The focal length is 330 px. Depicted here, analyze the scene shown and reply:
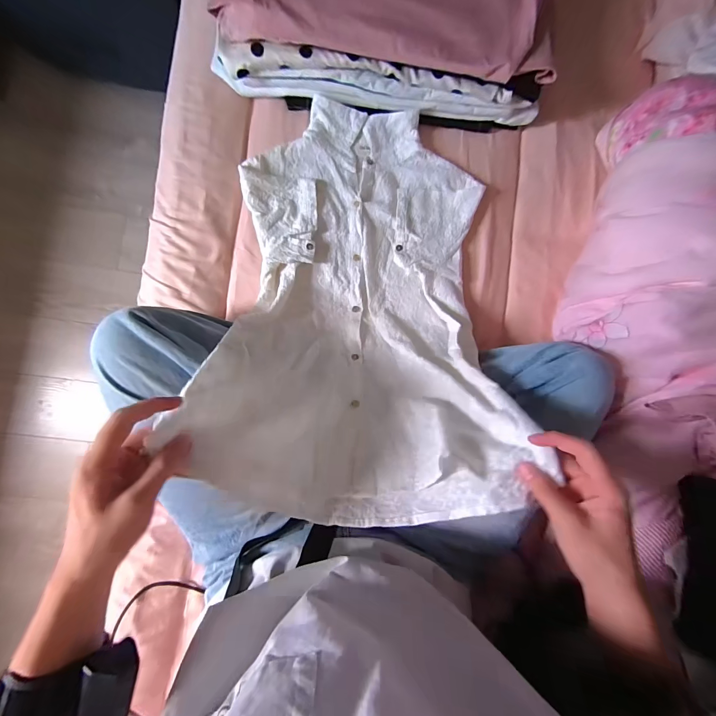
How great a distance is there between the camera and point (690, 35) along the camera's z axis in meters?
0.598

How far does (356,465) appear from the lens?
1.428ft

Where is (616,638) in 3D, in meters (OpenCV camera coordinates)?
(0.227, 0.247, 0.293)

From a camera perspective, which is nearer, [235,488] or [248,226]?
[235,488]

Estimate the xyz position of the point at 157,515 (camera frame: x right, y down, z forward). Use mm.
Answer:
(-316, 249, 526)

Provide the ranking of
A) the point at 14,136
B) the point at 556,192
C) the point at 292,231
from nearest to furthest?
the point at 292,231, the point at 556,192, the point at 14,136

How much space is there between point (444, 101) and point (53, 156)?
1172 millimetres

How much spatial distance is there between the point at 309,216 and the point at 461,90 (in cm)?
31.7

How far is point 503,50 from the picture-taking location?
50.1 cm

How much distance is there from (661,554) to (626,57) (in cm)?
88.8

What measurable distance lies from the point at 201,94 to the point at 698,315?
82.3 centimetres

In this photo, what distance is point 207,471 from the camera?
0.350 meters

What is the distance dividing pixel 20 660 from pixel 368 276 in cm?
56.0

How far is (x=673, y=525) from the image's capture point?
0.411 meters

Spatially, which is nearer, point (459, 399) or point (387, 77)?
point (459, 399)

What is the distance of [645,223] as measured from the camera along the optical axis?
1.606ft

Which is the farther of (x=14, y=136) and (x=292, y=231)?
(x=14, y=136)

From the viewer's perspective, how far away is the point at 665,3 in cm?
64.6

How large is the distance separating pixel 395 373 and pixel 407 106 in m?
0.463

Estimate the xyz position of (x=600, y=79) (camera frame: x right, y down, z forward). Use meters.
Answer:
(0.477, -0.548, 0.656)

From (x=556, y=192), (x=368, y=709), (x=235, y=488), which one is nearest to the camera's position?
(x=368, y=709)

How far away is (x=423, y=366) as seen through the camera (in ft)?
1.590

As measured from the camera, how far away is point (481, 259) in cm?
60.7
